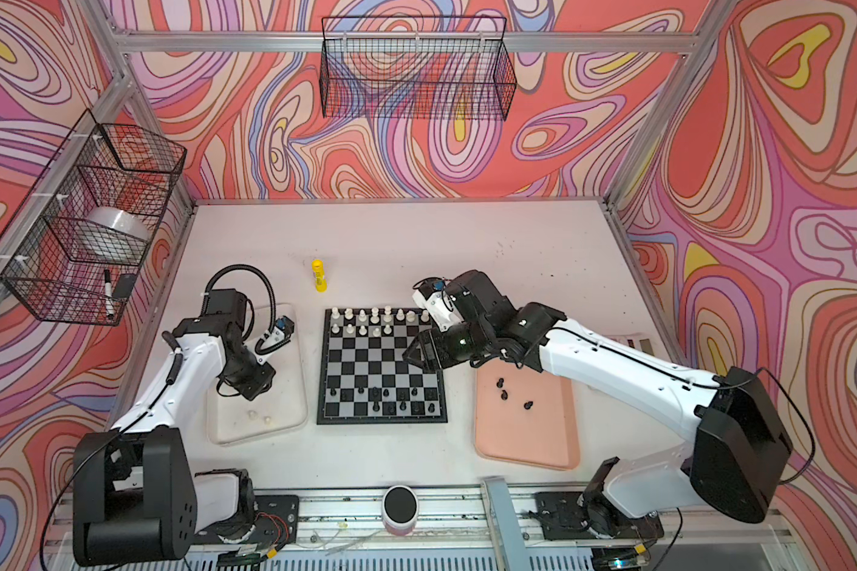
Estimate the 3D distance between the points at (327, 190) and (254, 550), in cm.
83.9
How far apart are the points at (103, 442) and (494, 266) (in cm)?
88.5
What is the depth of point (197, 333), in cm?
60.4
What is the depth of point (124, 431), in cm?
43.4
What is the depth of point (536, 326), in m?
0.590
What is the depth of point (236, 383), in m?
0.760
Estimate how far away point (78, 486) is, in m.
0.409
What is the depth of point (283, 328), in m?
0.804
